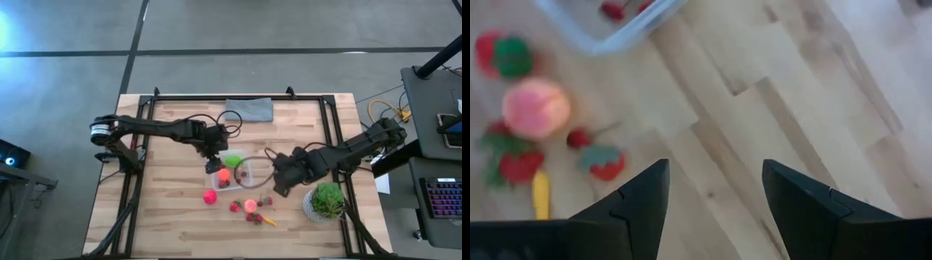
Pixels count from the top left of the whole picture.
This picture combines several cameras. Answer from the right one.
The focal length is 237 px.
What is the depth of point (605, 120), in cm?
24.5
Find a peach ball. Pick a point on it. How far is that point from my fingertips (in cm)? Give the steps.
Where the fingertips would meet: pixel (723, 169), depth ≈ 10.9 cm
Peach ball: pixel (535, 108), depth ≈ 20.1 cm
Ahead = object depth - fingertip depth = 20.1 - 10.9 = 9.2 cm
Right of the fingertips ≈ -15.2 cm
Down from the fingertips ≈ -3.6 cm
Distance = √(ahead² + right² + down²) = √(9.2² + (-15.2)² + (-3.6)²) = 18.1 cm
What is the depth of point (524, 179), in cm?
22.2
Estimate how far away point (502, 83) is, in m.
0.240
